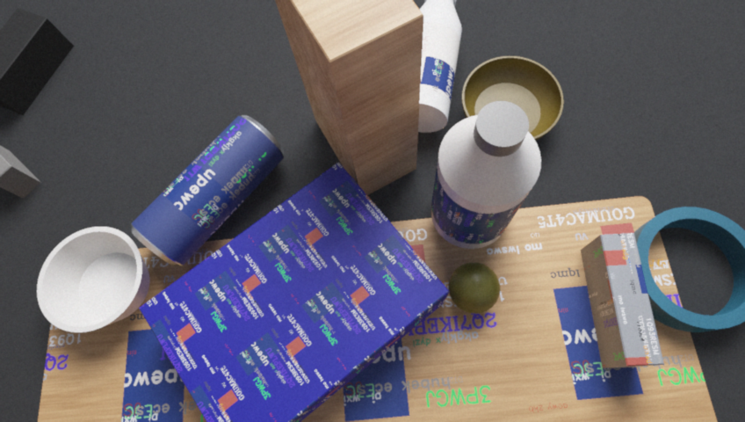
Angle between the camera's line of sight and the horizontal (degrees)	70
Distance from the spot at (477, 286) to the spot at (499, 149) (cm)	12.3
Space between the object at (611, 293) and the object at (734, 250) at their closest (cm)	0.6
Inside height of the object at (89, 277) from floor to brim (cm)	3.0
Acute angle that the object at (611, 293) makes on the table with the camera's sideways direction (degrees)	88
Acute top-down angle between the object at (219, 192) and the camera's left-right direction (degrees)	51
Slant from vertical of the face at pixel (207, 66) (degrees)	90
